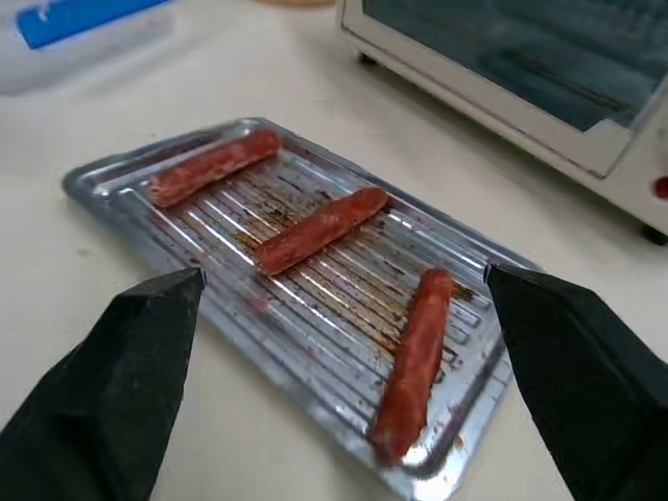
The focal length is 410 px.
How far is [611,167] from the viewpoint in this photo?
247 millimetres

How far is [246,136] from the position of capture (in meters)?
0.264

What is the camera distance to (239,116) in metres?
0.318

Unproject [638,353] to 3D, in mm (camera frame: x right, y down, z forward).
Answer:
(46, 15, 60)

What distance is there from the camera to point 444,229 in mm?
239

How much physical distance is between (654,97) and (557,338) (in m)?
0.225

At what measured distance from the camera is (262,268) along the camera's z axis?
0.199 meters

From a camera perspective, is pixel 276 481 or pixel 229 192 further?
pixel 229 192

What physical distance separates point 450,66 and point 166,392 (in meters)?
0.305

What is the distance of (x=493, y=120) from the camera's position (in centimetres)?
29.1

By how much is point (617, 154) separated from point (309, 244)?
0.193m

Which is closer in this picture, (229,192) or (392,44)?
(229,192)

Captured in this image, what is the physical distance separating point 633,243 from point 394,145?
6.84 inches

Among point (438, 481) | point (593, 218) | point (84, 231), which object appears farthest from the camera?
point (593, 218)

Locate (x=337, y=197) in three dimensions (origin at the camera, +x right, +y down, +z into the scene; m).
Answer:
(0.005, -0.032, 0.254)

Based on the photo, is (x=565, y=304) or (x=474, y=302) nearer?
(x=565, y=304)

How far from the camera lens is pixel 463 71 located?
0.298m

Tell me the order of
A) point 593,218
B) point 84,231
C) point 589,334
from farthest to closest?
point 593,218, point 84,231, point 589,334

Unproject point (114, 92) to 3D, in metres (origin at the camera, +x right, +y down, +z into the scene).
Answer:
(-0.169, -0.124, 0.321)

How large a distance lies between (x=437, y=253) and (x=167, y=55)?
31.1 cm

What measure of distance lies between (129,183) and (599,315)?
234 millimetres

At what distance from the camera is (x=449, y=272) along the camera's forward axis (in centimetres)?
20.5

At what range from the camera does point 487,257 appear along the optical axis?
0.744ft
